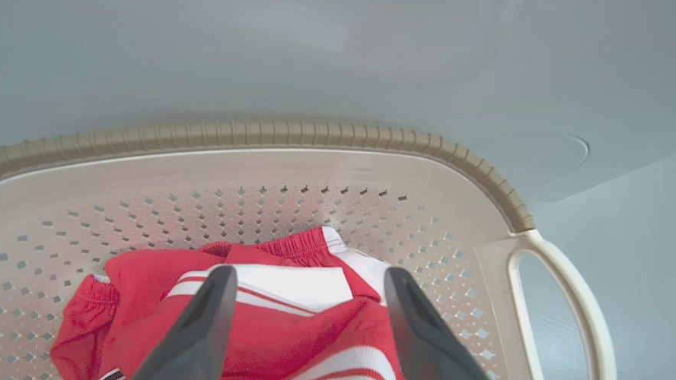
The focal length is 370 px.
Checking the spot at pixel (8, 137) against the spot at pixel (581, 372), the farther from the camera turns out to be the spot at pixel (581, 372).
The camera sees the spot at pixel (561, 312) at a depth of 15.9 inches.
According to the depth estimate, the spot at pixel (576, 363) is 15.5 inches from the camera.
